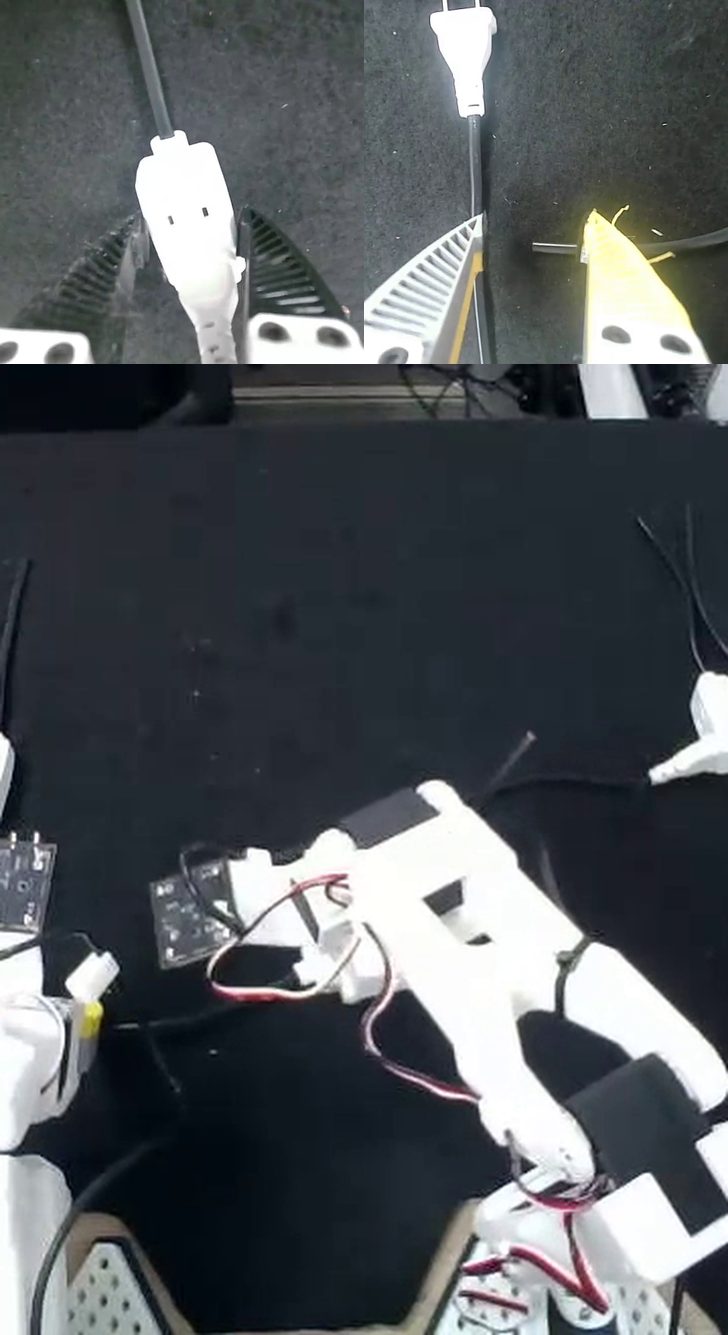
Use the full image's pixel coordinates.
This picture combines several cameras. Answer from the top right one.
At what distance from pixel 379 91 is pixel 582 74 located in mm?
84

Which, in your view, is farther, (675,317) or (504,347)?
(504,347)

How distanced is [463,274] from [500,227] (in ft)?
0.137

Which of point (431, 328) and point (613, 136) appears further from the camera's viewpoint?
point (613, 136)

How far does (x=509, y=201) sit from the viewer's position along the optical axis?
13.7 centimetres

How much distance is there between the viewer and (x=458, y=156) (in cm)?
13.9

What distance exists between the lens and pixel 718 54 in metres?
0.142

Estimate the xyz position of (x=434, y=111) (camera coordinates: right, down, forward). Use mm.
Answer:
(-46, -29, 138)

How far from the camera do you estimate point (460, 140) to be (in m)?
0.139

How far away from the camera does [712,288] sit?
5.35 inches

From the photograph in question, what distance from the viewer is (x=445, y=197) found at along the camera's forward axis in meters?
0.139

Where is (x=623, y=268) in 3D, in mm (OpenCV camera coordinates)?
(22, 25, 102)

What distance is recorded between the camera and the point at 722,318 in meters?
0.135

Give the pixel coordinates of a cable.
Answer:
(475, 168)

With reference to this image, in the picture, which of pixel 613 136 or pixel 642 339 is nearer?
pixel 642 339

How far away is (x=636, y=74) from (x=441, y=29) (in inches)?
3.12

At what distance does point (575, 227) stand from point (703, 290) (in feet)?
0.174

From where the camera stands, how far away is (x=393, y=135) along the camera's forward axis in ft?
0.453
